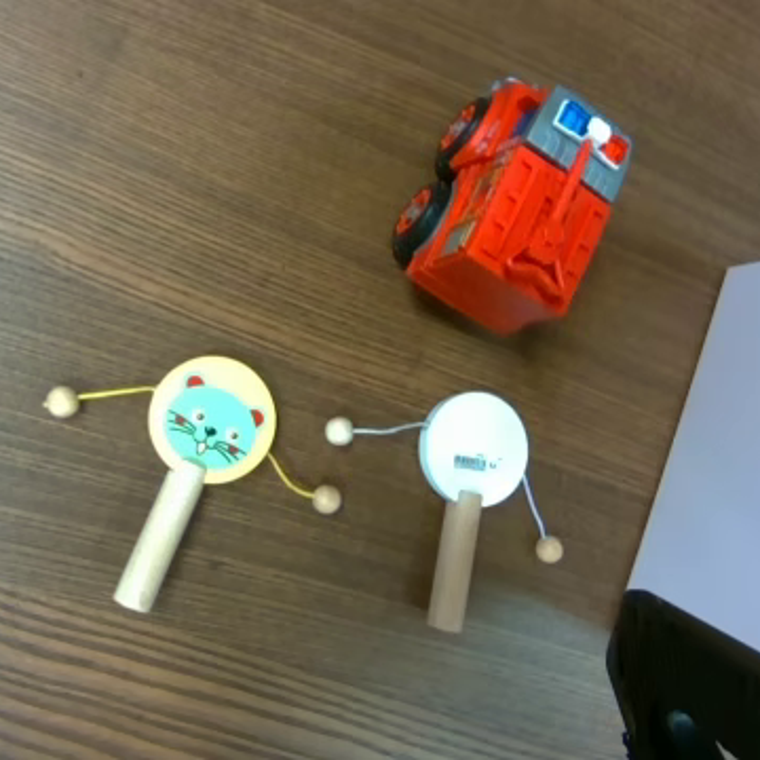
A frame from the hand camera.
Which side would I find the toy truck on relative to my fingers, left or right?
Answer:
Right.
Distance the end effector must still advance to draw level with the toy truck? No need to be exact.
Answer:
164mm.
To aim straight at the toy truck, how far up or down in the gripper frame should the gripper travel? No need to be exact.
Answer:
Up 16mm.
